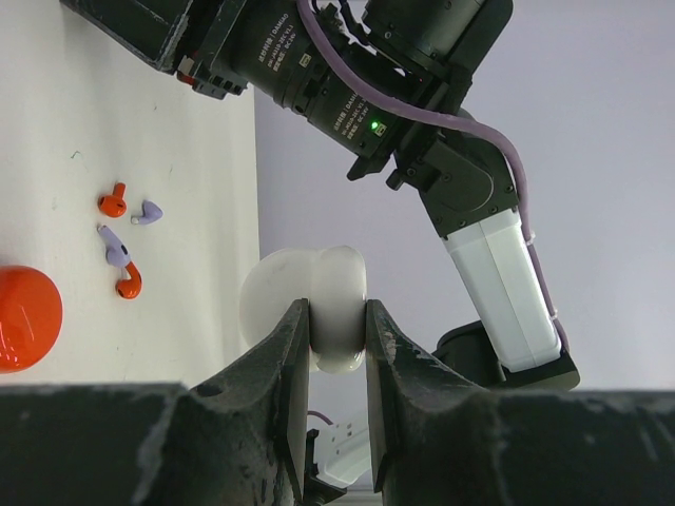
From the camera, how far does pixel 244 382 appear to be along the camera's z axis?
0.076 m

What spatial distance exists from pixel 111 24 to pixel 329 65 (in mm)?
127

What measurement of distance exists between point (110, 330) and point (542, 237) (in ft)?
2.514

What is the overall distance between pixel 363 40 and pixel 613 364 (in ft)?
2.867

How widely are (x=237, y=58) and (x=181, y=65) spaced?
1.25 inches

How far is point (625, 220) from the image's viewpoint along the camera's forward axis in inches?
31.40

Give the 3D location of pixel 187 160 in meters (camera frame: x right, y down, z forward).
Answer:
(-0.163, -0.095, 0.426)

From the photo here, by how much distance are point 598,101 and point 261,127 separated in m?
0.648

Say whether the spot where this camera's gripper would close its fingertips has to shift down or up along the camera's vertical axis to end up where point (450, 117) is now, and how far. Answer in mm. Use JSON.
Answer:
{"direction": "up", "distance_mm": 97}

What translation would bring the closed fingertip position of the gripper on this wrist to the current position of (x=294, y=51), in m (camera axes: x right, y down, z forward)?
(-0.025, -0.132, 0.080)

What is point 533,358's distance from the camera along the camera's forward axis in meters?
0.364

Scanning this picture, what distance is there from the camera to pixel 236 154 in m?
0.614

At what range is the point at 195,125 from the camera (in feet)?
1.471

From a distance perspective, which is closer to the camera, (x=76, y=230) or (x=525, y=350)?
(x=76, y=230)

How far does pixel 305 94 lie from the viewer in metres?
0.241

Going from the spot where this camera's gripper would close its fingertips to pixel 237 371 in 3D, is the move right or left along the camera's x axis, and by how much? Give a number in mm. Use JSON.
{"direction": "left", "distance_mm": 19}

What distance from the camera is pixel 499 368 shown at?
39.5cm

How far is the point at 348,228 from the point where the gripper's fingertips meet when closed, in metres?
0.672

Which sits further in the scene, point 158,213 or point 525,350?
point 525,350

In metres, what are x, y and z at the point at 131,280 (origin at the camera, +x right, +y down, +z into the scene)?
(-0.155, 0.021, 0.298)

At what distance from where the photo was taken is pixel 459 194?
0.260 m

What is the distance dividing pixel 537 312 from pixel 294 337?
289 mm

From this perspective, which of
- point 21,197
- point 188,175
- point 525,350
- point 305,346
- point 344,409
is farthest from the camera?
point 344,409

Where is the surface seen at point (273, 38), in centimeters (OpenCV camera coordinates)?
(-3.9, -11.9, 22.8)

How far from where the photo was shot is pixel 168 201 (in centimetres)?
37.8

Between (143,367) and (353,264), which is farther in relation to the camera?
(143,367)

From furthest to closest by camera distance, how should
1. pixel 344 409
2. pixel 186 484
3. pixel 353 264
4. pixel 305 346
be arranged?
pixel 344 409
pixel 353 264
pixel 305 346
pixel 186 484
